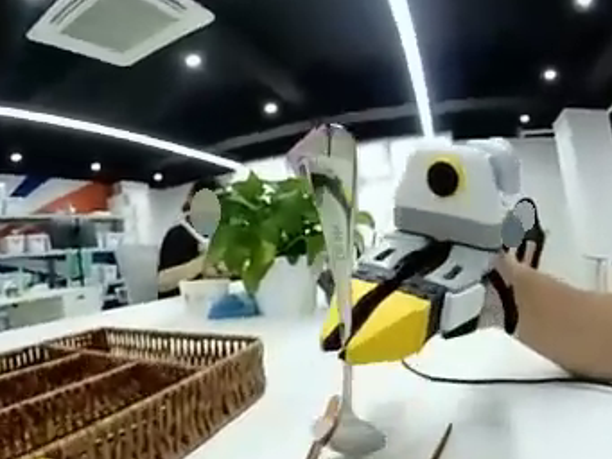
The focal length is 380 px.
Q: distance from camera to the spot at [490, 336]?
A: 48.2 cm.
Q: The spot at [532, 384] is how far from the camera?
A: 29.4 cm.
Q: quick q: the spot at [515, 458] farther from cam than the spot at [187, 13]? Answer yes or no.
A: No.
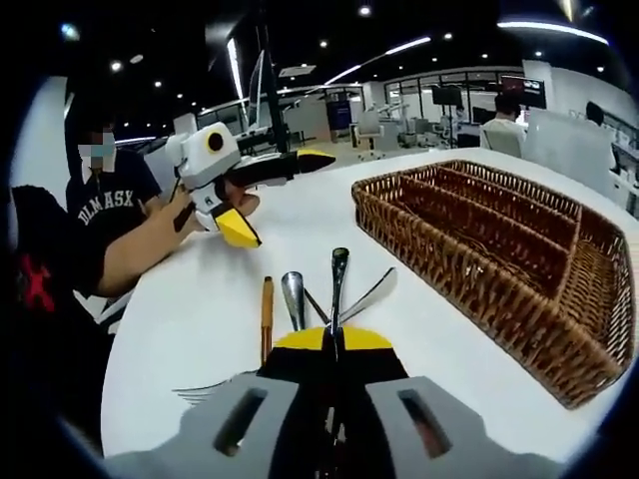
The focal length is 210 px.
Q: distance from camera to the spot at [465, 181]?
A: 26.0 cm.
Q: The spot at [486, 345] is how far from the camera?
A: 10.2 cm.
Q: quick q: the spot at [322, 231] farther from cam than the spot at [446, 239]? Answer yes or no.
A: Yes.
